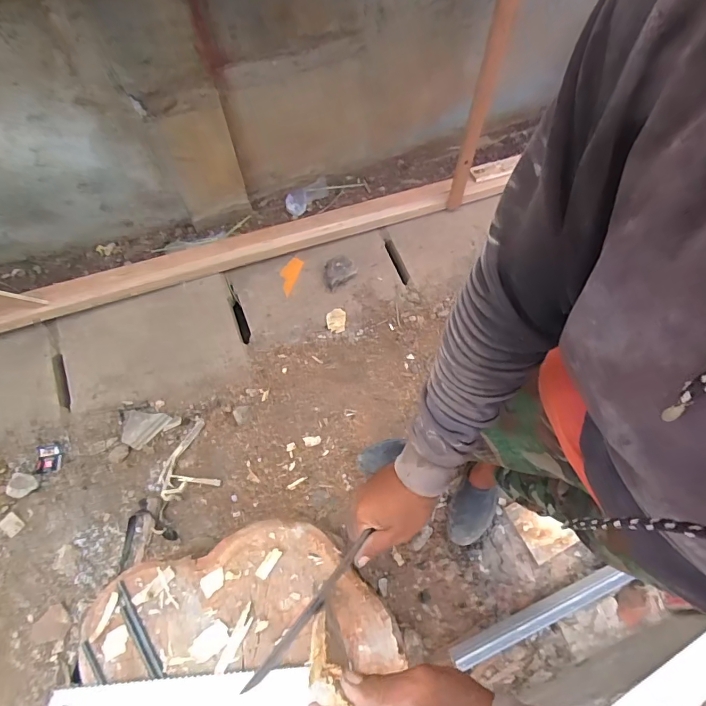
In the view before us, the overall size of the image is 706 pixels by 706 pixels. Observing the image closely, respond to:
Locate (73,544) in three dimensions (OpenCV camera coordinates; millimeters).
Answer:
(-766, 526, 1176)

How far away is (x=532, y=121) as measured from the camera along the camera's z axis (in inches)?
74.67

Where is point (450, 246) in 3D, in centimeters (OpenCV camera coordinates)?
(37.1, -40.5, 163.6)

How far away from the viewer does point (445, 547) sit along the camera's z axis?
1.178 m

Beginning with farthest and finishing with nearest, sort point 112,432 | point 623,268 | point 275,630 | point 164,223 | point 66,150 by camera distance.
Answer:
point 164,223, point 112,432, point 66,150, point 275,630, point 623,268

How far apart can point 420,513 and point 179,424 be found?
3.475 feet

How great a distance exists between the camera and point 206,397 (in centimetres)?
143.3

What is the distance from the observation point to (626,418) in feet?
0.956

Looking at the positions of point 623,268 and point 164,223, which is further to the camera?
point 164,223

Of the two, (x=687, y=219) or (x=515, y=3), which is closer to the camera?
(x=687, y=219)

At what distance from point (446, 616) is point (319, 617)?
811 millimetres

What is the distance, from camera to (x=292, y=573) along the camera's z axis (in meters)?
0.657

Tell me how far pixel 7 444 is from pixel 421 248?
1555 mm

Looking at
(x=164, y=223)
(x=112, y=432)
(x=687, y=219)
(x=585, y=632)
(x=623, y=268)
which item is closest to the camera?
(x=687, y=219)

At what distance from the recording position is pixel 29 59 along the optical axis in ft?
3.208

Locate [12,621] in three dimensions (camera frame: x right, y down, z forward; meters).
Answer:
(-0.883, 0.697, 1.112)

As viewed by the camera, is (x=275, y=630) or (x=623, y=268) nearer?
(x=623, y=268)

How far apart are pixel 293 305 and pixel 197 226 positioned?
52.3 cm

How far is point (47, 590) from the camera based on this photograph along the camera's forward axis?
113.0 cm

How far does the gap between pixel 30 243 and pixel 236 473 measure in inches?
42.98

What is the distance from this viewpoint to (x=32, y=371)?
144.3 cm

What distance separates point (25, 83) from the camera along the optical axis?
103.5 centimetres

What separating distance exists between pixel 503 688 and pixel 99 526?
113.4 centimetres
